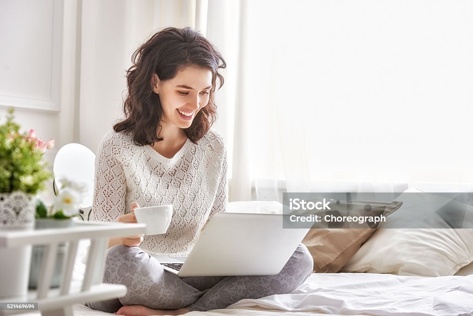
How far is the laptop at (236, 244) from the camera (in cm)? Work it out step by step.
Edge pixels: (163, 266), (308, 228)
True span: about 30.4 cm
Span in the image = sqrt((308 - 163)^2 + (266 - 228)^2) = 150 px
Focal length: about 1320 px
Depth = focal length * true span / span in the image = 1320 * 30.4 / 150 = 267.5 cm
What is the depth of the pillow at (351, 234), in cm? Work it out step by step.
Edge pixels: (381, 202), (315, 272)
True span: about 24.5 cm
Span in the image = sqrt((381 - 315)^2 + (272 - 202)^2) = 96 px
Depth = focal length * true span / span in the image = 1320 * 24.5 / 96 = 336.9 cm
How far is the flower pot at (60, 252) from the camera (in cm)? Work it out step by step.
Edge pixels: (46, 218), (35, 289)
True span: about 11.5 cm
Span in the image = sqrt((46 - 35)^2 + (289 - 218)^2) = 72 px
Depth = focal length * true span / span in the image = 1320 * 11.5 / 72 = 210.8 cm
